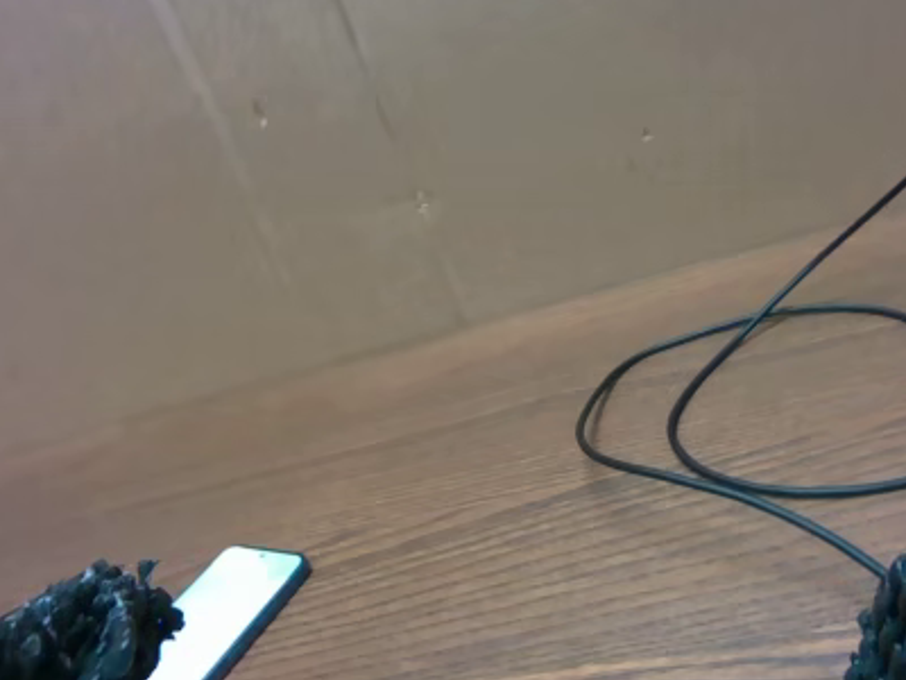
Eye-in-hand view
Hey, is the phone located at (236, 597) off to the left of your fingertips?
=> yes
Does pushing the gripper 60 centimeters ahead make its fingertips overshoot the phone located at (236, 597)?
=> yes
